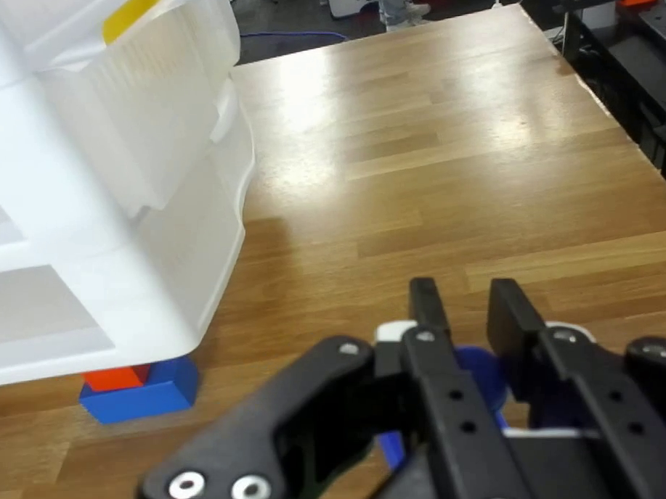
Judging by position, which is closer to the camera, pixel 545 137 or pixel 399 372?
pixel 399 372

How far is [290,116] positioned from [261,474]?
1.838 feet

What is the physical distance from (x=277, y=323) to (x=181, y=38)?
19.1 centimetres

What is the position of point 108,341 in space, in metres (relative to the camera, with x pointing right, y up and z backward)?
(-0.122, -0.050, -0.301)

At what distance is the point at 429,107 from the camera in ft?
1.812

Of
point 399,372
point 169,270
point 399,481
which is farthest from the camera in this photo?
point 169,270

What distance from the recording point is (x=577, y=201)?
393 millimetres

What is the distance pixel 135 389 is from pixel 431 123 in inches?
14.25

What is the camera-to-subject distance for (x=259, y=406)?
101 millimetres

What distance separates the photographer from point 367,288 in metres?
0.381

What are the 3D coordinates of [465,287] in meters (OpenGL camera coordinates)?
(0.091, -0.026, -0.360)

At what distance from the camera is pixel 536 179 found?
425 mm

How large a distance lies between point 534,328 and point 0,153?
0.207 m

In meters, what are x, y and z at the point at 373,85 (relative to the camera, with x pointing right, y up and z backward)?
(0.048, 0.192, -0.621)

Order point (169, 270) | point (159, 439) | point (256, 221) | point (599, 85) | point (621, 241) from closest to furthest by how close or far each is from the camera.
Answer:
point (169, 270)
point (159, 439)
point (621, 241)
point (256, 221)
point (599, 85)

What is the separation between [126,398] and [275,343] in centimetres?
9.5

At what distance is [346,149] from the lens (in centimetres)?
53.0

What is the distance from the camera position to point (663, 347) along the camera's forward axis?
0.378 ft

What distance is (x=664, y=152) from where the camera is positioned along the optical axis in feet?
1.332

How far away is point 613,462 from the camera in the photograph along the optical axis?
3.16 inches

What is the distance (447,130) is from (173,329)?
1.102 ft

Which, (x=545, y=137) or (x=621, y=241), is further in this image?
(x=545, y=137)

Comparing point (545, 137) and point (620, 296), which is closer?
point (620, 296)
